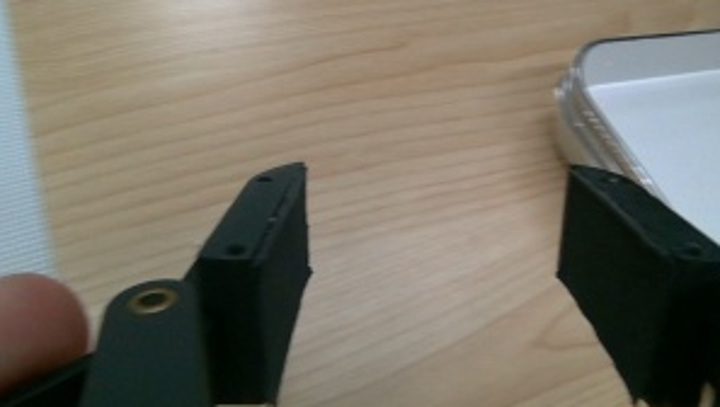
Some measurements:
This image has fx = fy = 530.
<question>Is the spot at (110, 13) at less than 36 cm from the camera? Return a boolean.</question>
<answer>true</answer>
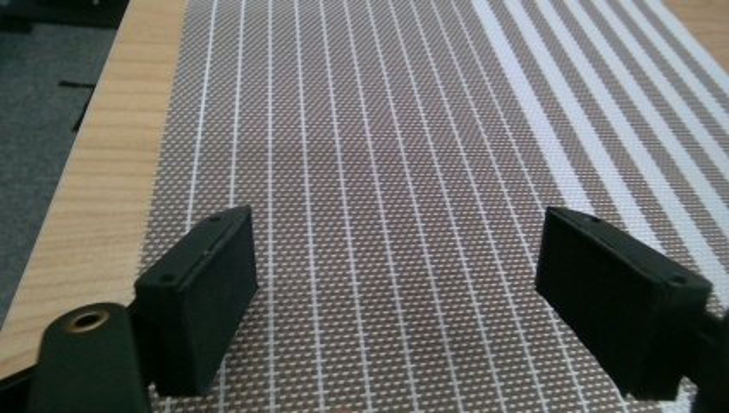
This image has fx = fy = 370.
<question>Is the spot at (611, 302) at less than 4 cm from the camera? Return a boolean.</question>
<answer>false</answer>
